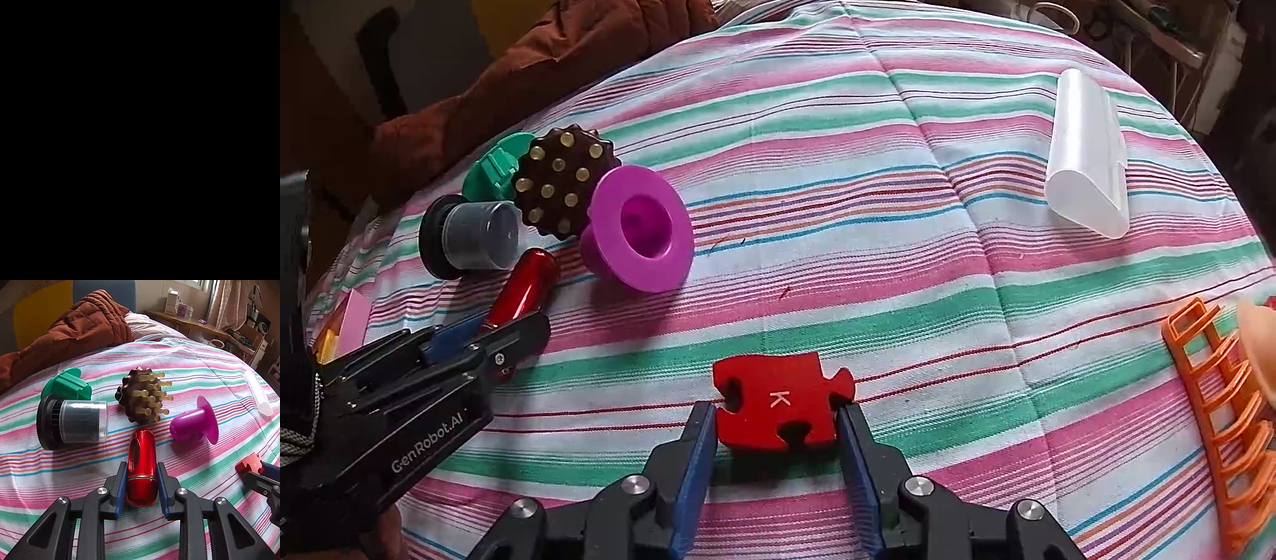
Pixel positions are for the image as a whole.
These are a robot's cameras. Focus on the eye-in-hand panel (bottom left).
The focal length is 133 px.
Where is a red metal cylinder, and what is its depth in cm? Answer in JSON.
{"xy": [142, 465], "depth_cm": 10.5}
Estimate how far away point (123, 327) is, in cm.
27.6
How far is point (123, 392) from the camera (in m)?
0.121
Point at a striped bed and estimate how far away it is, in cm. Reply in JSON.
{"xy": [188, 366], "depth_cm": 24.7}
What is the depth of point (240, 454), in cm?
14.2
